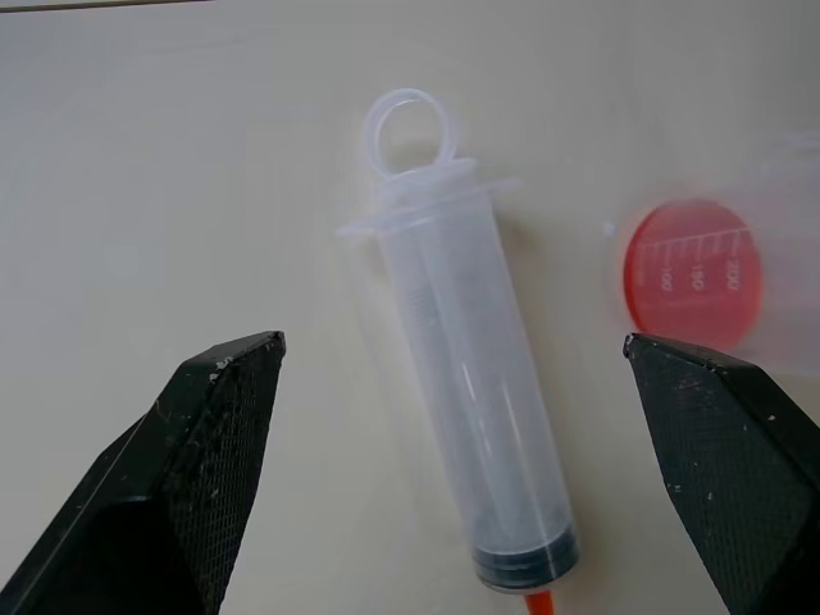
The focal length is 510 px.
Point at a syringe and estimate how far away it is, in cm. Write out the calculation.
Pixel: (461, 411)
Edge pixels: (377, 99), (568, 569)
Apparent size = √((568 - 377)² + (569 - 99)²) = 507 px
Real size ≈ 16.8 cm
Depth = focal length · real size / apparent size = 510 · 16.8 / 507 = 16.9 cm
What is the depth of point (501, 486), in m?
0.17
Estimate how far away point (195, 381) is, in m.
0.07
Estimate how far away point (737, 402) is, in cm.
6.8
